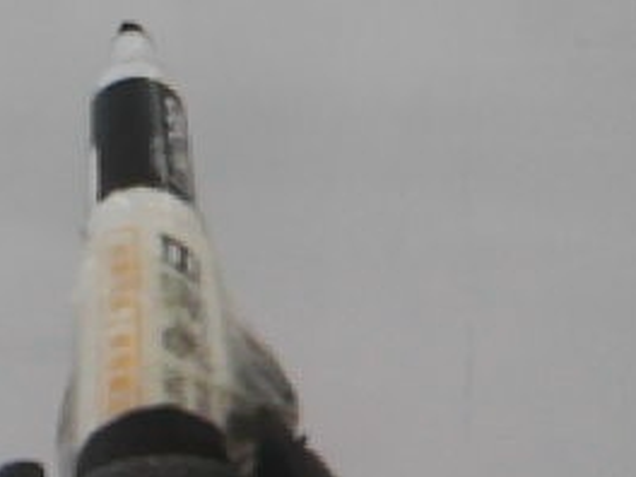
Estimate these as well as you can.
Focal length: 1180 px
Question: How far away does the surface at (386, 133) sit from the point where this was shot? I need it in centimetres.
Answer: 32.0 centimetres

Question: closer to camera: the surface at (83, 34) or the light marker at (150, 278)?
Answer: The light marker at (150, 278)

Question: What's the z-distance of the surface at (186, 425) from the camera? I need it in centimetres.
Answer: 11.3 centimetres

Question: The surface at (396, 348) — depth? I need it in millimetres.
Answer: 346 millimetres

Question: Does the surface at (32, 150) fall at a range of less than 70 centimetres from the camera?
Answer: Yes

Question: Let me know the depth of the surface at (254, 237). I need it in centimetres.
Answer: 33.0 centimetres

